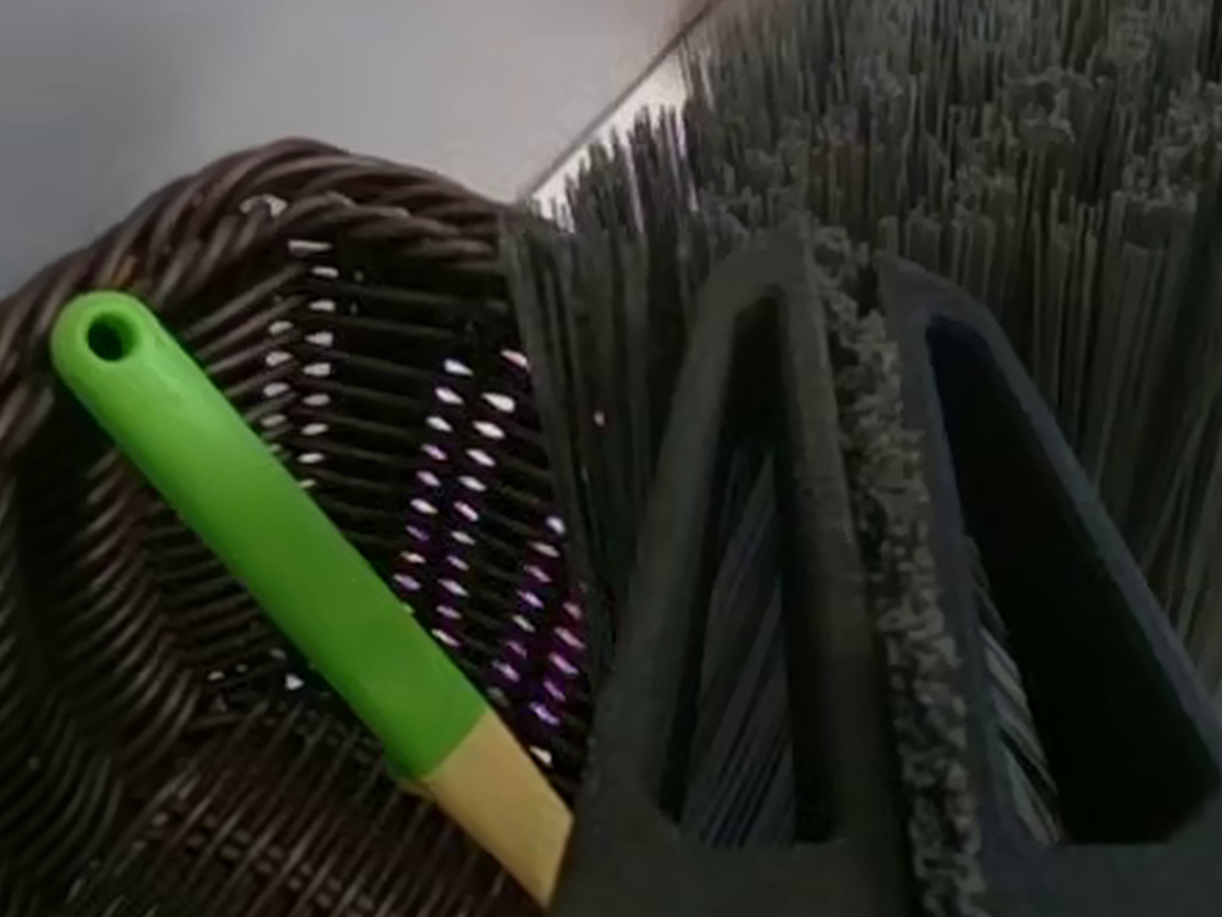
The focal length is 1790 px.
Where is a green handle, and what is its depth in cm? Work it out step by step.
Pixel: (142, 389)
Edges: (71, 306), (452, 746)
Apparent size = √((452 − 71)² + (746 − 306)²) = 582 px
Real size ≈ 7.7 cm
Depth = focal length × real size / apparent size = 1790 × 7.7 / 582 = 23.7 cm
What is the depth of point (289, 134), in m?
0.300
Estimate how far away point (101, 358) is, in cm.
23.4
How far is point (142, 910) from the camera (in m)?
0.289
